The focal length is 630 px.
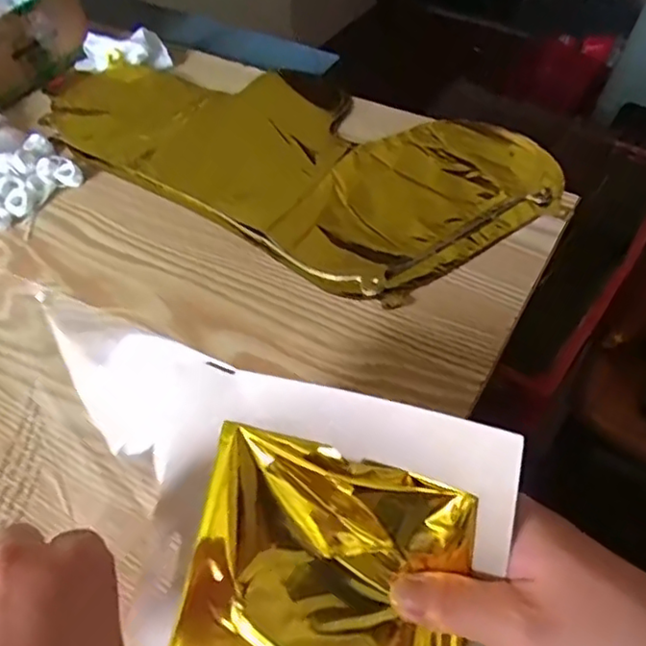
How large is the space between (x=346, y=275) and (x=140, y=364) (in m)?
0.18

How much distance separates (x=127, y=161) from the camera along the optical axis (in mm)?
531

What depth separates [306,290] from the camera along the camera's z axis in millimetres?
433

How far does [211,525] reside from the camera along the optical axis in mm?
284

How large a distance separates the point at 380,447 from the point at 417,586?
0.06m

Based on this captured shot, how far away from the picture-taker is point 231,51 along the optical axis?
71.2 centimetres

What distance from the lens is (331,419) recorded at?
277mm

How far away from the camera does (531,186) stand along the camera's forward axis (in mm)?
485

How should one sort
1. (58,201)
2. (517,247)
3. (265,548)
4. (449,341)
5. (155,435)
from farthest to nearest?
1. (58,201)
2. (517,247)
3. (449,341)
4. (155,435)
5. (265,548)

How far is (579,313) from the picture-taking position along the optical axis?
0.80m

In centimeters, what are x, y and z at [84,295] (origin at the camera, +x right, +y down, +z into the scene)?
(-16.8, -1.9, 44.4)

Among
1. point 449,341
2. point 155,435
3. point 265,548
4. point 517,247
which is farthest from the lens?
point 517,247

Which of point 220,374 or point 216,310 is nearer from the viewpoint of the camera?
point 220,374

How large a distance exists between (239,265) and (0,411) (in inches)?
7.07

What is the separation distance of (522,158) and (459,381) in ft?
0.72

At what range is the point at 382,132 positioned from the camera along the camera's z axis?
21.92 inches

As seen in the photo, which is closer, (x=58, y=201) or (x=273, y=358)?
(x=273, y=358)

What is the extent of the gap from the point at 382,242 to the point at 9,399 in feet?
0.87

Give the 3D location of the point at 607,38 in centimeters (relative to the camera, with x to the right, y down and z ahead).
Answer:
(87.7, -87.7, 194.7)

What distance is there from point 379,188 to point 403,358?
0.15 m

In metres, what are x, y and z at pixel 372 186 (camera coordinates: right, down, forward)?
(0.038, -0.104, 0.485)

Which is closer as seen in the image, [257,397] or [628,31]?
[257,397]

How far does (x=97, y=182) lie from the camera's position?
520 mm
